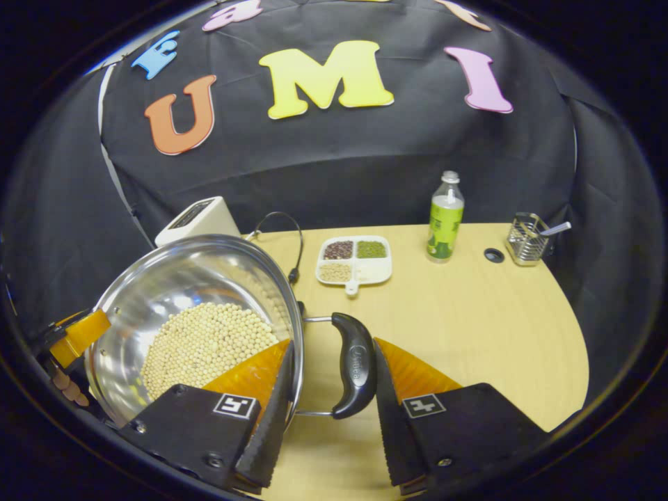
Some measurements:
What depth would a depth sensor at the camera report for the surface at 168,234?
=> approx. 39.6cm
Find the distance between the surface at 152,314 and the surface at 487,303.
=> approx. 52.9cm
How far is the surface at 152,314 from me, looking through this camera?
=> approx. 19.0cm
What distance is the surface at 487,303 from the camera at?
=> approx. 34.0cm
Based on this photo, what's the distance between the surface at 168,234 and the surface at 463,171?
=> approx. 81.7cm
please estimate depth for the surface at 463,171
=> approx. 56.7cm
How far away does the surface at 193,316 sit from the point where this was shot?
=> approx. 20.0cm
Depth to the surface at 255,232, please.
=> approx. 62.8cm
